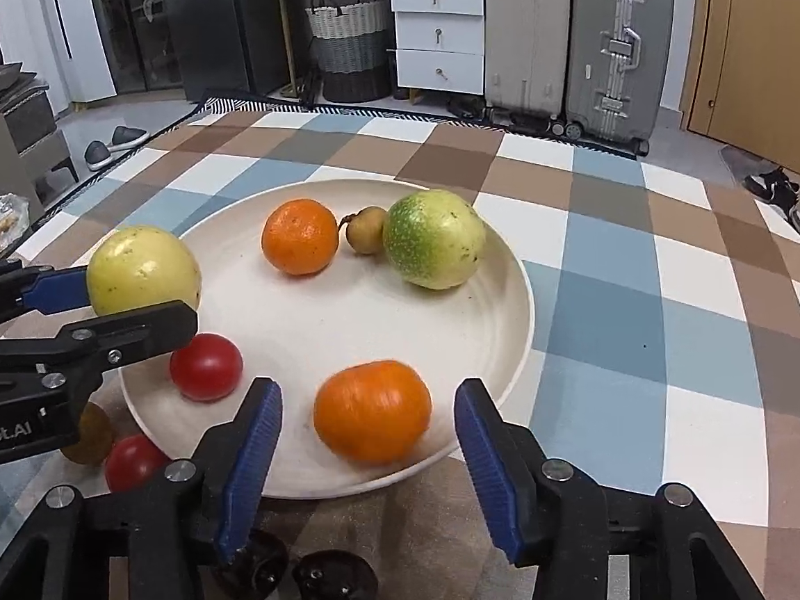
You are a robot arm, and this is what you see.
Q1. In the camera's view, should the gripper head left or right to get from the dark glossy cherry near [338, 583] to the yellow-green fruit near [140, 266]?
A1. left

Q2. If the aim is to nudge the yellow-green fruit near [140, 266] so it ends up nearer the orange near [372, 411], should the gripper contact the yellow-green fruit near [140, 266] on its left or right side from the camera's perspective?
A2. left

